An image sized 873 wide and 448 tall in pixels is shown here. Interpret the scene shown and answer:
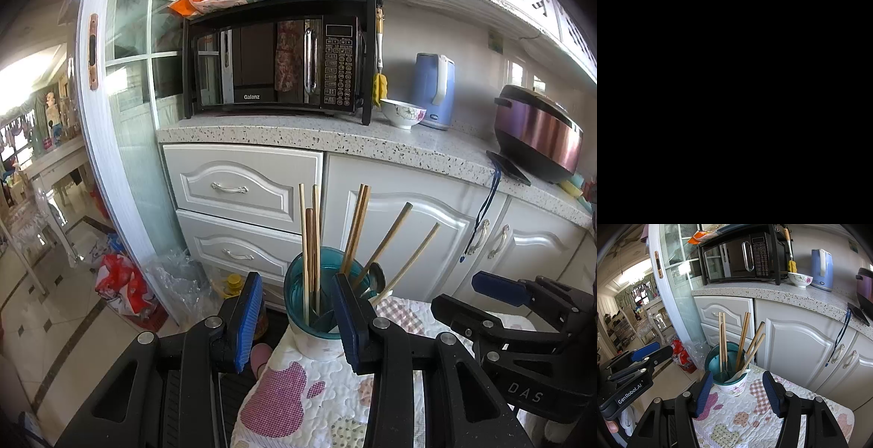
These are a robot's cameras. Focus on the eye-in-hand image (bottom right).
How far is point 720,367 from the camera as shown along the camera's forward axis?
326 mm

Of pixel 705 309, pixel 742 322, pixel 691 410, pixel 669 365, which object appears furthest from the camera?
pixel 669 365

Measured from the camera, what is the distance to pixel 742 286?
1.326ft

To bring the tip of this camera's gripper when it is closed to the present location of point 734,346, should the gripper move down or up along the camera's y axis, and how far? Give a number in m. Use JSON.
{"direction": "up", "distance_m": 0.035}

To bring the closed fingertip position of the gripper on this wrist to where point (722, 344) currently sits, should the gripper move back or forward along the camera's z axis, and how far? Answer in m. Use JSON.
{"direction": "forward", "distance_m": 0.174}

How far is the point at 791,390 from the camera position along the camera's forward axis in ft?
0.994

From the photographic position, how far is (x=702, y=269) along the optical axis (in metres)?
0.572

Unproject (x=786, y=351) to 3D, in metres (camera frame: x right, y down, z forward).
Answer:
(0.241, 0.024, 0.467)

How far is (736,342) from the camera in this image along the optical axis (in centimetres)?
62.1

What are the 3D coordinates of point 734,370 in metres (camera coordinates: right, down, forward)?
(-0.005, 0.074, 0.326)

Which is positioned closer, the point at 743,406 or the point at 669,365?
the point at 743,406

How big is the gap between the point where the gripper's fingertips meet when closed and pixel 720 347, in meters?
0.187

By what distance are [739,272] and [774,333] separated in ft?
1.190

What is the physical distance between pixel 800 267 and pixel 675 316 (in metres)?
0.922

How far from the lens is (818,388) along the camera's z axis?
1.453 ft

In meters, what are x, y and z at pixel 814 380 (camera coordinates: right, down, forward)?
(0.418, 0.181, 0.436)

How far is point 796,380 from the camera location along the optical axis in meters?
0.533

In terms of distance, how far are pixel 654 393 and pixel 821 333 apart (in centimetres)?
152.4

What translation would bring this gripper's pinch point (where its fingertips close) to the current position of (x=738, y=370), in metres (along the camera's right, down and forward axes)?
(0.004, 0.036, 0.187)

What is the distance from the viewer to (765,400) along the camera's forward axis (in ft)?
0.984

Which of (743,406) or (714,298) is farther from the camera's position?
(714,298)

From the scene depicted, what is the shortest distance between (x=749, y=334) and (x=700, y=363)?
376 mm

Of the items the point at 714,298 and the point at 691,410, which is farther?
the point at 714,298

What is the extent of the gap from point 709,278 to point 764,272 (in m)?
0.404

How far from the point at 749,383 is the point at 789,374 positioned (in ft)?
1.043

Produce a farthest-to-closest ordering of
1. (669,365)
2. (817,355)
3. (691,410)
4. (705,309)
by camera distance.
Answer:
(669,365) > (705,309) > (817,355) > (691,410)

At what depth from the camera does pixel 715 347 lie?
308mm
